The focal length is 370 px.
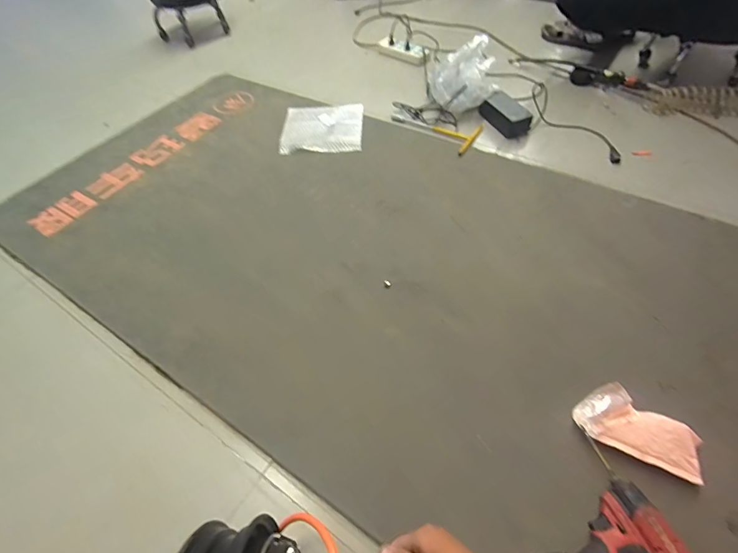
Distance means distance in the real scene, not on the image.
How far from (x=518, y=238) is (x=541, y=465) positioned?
1.750ft

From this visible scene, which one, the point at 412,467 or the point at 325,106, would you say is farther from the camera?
the point at 325,106

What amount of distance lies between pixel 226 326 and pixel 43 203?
842 millimetres

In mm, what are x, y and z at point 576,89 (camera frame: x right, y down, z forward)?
(877, -790, 1550)

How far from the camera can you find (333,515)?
596 mm

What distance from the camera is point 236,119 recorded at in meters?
1.405

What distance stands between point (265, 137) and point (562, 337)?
1.126 m

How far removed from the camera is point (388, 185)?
1113 millimetres

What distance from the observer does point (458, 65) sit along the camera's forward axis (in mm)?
1329

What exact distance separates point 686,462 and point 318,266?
78.5cm

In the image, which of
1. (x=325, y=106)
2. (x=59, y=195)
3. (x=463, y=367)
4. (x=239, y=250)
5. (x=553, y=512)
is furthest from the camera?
(x=325, y=106)

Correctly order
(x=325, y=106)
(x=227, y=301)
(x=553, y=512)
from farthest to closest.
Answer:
(x=325, y=106), (x=227, y=301), (x=553, y=512)

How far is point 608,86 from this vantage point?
1.527 metres

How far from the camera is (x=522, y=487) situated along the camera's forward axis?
606mm

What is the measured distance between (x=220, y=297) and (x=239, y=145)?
0.666 m

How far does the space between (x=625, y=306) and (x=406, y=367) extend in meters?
0.514

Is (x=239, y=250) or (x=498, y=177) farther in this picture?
(x=498, y=177)

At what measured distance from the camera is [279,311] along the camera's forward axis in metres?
0.831

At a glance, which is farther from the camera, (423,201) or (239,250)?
(423,201)

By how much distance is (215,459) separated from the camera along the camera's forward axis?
0.652 m

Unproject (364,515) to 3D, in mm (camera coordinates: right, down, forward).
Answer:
(-8, 389, 594)

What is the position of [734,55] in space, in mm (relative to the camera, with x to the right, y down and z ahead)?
(1551, -940, 1555)

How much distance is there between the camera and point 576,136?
1.244 metres
